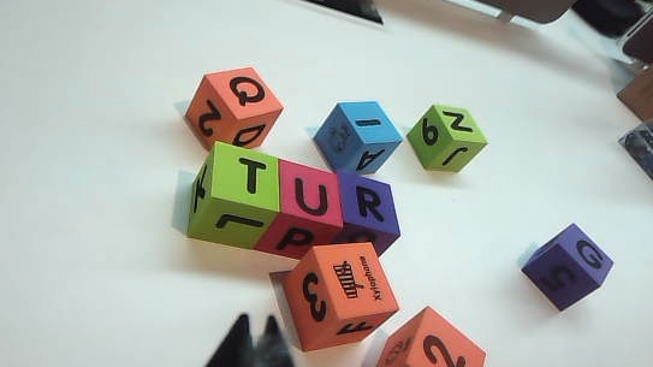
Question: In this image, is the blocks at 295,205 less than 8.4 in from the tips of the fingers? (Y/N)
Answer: N.

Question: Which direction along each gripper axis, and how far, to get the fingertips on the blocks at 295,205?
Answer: 0.1 in left, 6.3 in down and 9.5 in forward.

